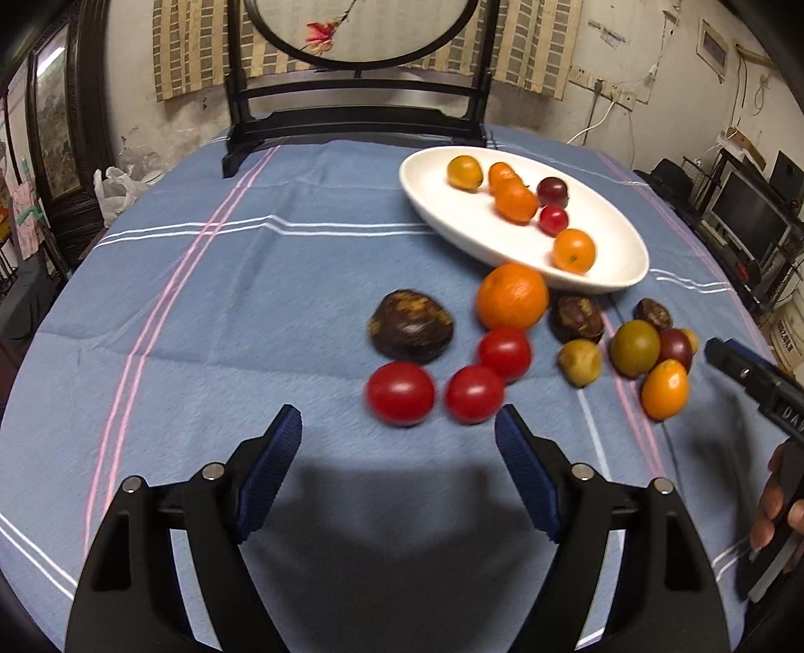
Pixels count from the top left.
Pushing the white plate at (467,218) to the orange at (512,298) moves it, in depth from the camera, closer
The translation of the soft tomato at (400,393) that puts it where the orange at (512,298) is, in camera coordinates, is 6.1 cm right, 4.5 cm up and 3.0 cm forward.
